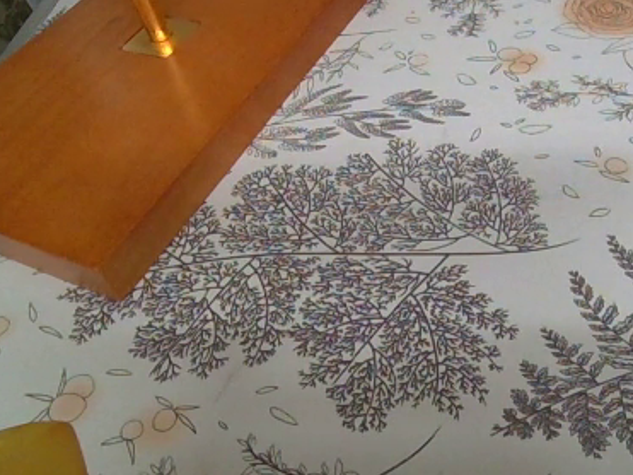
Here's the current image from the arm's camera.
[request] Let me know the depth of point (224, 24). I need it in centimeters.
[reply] 28.2 centimeters
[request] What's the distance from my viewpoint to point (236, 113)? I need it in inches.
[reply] 9.7 inches
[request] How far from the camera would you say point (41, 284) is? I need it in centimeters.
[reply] 23.3 centimeters
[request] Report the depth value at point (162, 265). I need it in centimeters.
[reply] 22.7 centimeters
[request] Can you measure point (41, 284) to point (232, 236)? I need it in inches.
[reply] 2.6 inches
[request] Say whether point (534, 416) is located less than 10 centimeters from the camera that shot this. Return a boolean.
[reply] false
